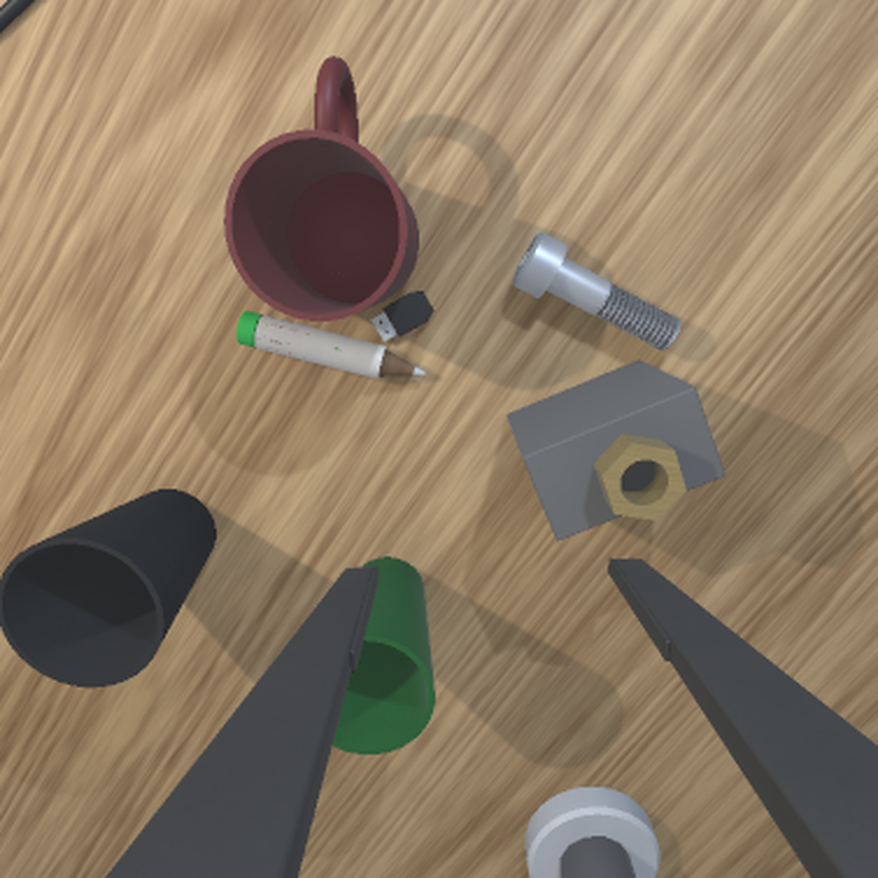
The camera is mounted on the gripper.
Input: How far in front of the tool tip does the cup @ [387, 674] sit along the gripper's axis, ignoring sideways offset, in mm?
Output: 183mm
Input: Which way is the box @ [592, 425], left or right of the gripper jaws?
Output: right
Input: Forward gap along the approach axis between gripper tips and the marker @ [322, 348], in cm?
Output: 20cm
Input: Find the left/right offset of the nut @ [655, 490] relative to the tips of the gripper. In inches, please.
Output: 3in to the right
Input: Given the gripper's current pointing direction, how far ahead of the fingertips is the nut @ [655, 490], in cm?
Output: 13cm
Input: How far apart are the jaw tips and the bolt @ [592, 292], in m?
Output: 0.22m
